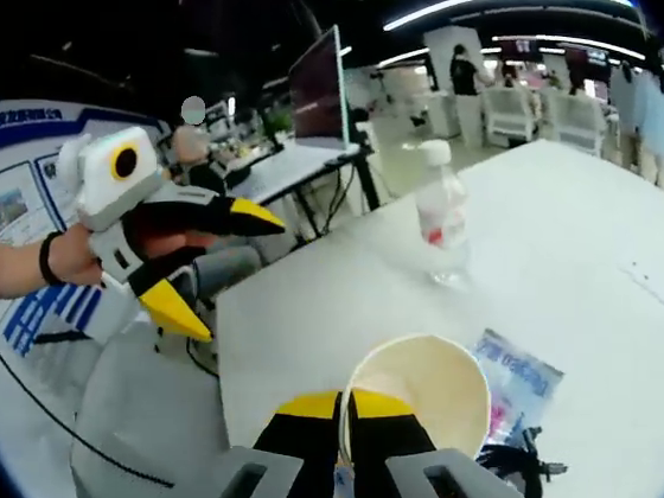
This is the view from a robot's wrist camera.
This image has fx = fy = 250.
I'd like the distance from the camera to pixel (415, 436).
Close to 57 millimeters.
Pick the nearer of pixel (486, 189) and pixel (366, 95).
Pixel (486, 189) is nearer.
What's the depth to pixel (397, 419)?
Looks like 68 millimeters.
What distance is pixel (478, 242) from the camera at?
Looks like 342 millimeters.
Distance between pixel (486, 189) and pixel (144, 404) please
684 millimeters or so.
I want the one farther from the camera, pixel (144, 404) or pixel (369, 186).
Looks like pixel (369, 186).
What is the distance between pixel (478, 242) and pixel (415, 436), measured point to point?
I get 356 millimeters.
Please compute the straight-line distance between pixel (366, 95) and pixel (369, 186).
Straight line: 4531 millimeters.
